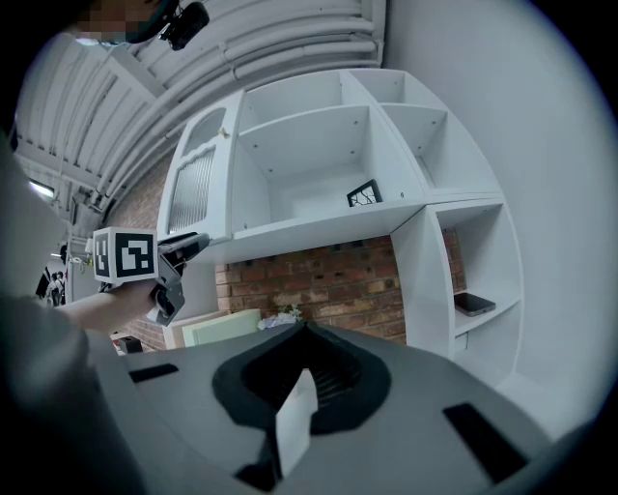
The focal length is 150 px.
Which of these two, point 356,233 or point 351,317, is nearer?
point 356,233

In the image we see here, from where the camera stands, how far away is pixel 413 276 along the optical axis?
0.324 metres

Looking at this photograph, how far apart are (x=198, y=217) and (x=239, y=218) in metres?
0.108

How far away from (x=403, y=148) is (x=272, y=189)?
46.7 cm

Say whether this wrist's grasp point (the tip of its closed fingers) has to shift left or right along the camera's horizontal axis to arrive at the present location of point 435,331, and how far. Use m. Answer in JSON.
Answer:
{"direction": "right", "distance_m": 0.276}

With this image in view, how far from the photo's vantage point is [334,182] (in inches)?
20.45

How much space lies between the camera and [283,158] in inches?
18.08

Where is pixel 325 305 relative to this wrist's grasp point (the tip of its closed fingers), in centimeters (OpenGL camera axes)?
(6.9, -15.8, -40.7)

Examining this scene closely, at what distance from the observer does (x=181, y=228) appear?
30.9 cm

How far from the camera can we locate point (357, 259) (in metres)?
0.521

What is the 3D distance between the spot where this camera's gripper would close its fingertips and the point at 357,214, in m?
0.207

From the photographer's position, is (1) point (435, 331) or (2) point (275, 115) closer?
(1) point (435, 331)

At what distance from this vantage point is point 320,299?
0.521m

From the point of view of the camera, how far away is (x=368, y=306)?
1.604 ft

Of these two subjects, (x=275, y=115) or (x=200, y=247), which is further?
(x=275, y=115)

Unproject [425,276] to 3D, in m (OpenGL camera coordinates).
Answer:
(0.257, -0.061, -0.270)

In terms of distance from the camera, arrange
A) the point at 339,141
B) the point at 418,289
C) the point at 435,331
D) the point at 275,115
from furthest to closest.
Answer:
the point at 275,115 > the point at 339,141 > the point at 418,289 > the point at 435,331

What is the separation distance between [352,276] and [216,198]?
48.2cm

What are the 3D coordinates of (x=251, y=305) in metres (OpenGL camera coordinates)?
(-0.238, -0.238, -0.561)

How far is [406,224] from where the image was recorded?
1.076ft

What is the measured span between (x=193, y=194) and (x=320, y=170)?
446 mm

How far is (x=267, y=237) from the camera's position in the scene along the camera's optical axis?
30.6 centimetres

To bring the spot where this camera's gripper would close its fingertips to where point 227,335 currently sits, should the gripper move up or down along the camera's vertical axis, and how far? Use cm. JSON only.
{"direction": "down", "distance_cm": 17.6}

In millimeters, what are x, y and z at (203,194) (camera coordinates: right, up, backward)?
(-268, 137, -312)

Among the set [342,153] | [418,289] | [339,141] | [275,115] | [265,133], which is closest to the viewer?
[418,289]

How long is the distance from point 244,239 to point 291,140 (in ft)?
1.116

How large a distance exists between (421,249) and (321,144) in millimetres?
430
